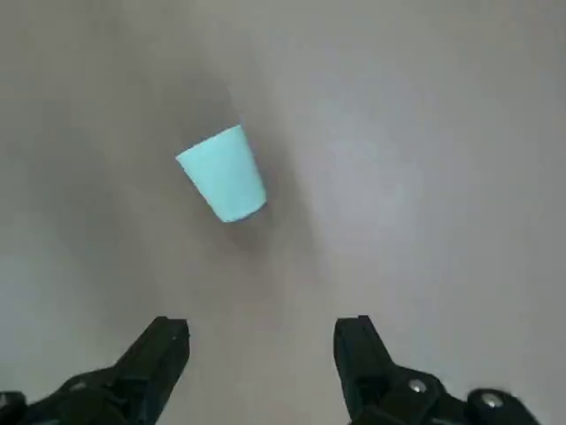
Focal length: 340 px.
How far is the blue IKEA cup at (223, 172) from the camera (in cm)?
34.0
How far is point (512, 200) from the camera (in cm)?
38.0
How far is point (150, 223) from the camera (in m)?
0.41
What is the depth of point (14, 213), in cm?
41.6
